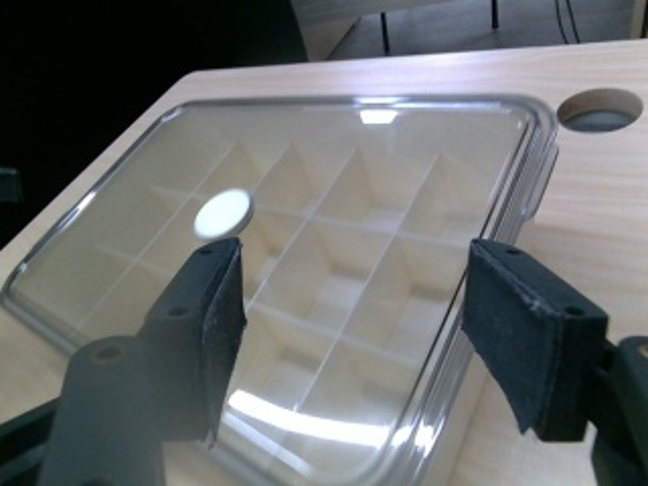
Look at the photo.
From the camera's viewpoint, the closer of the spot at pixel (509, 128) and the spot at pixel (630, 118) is the spot at pixel (509, 128).
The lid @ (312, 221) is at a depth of 25.8 centimetres.
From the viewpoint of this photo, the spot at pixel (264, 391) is 25.1 centimetres away.
